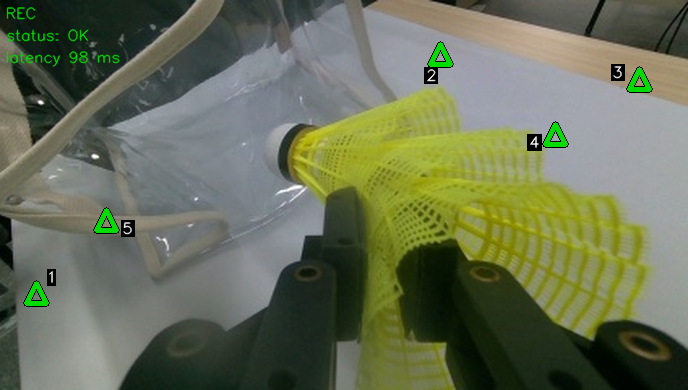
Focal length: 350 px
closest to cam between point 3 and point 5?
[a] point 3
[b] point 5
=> [b] point 5
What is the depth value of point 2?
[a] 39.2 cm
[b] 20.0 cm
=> [a] 39.2 cm
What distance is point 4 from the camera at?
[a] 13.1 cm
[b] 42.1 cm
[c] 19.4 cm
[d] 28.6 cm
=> [d] 28.6 cm
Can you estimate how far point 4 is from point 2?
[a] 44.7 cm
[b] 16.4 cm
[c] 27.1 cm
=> [b] 16.4 cm
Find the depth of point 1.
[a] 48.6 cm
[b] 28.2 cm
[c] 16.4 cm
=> [b] 28.2 cm
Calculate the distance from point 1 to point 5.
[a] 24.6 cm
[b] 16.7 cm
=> [b] 16.7 cm
